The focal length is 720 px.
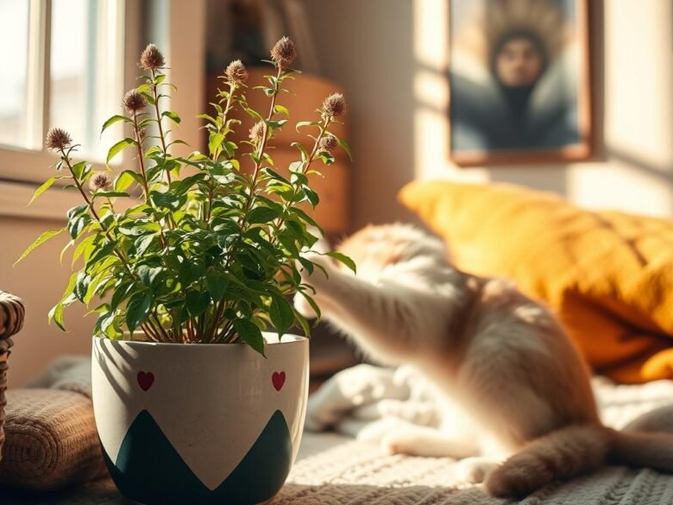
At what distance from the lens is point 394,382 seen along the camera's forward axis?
1432 millimetres

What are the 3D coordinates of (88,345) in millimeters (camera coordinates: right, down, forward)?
(-495, 186, 1417)

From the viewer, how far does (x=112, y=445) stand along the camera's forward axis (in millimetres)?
767

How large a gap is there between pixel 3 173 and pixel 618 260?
3.86ft

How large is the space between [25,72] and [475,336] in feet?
3.14

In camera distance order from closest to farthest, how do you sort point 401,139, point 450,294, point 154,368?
1. point 154,368
2. point 450,294
3. point 401,139

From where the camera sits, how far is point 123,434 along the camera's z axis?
2.47ft

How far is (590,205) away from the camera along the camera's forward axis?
1.97 metres

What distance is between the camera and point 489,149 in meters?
2.03

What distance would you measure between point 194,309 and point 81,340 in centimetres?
77

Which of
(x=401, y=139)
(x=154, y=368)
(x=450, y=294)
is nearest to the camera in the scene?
(x=154, y=368)

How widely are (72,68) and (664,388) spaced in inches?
52.9

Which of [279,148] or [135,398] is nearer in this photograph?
[135,398]

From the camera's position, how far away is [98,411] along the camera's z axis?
78 cm

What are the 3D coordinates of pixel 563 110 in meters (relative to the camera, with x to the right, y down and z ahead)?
(0.61, -0.38, 1.97)

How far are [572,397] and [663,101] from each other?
1108mm

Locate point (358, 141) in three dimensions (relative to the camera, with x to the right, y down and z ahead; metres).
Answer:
(0.07, -0.34, 2.19)

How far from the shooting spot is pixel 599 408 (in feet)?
4.07

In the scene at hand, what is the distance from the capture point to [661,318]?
1.45 meters

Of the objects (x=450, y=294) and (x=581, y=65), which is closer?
(x=450, y=294)

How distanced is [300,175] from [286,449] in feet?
1.00

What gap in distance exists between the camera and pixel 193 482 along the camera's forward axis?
74 cm

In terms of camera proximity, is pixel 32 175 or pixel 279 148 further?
pixel 279 148
